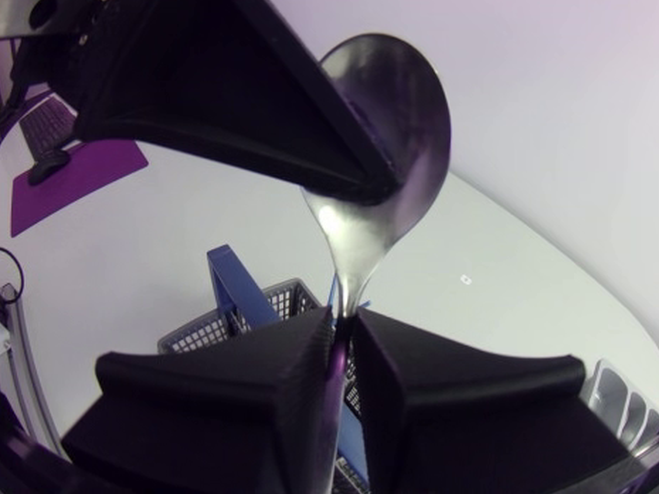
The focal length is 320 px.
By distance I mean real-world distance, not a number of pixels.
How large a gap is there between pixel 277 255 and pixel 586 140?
2.000 ft

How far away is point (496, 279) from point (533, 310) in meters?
0.09

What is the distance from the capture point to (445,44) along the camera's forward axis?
0.56 metres

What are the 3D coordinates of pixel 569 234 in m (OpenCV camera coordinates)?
(0.522, -0.020, 0.563)

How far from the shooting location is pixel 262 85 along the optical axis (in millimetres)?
105

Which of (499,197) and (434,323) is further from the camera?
(499,197)

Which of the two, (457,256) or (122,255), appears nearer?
(122,255)

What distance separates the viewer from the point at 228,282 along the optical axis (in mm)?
180

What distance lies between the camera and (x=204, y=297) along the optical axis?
410 mm

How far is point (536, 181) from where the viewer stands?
1.877 ft

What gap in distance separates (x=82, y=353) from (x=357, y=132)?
43.3 cm

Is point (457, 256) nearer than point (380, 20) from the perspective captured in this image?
Yes

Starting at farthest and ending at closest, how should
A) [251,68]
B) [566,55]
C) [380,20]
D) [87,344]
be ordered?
1. [380,20]
2. [566,55]
3. [87,344]
4. [251,68]

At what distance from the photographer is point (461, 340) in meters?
0.41

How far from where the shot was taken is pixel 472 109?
23.71 inches

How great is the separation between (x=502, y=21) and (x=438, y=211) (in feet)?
1.37

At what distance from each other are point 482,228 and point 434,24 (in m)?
0.46

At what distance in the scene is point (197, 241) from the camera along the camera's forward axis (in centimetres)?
47.2

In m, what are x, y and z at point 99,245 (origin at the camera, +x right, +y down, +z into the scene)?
(-0.378, 0.004, 0.433)

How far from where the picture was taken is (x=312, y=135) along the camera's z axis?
11.8 centimetres

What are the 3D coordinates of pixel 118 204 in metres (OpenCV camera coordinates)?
(-0.389, -0.072, 0.497)

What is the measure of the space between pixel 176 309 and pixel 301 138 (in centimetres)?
35.8

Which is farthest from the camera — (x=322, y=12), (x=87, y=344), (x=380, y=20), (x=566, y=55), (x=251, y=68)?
(x=322, y=12)
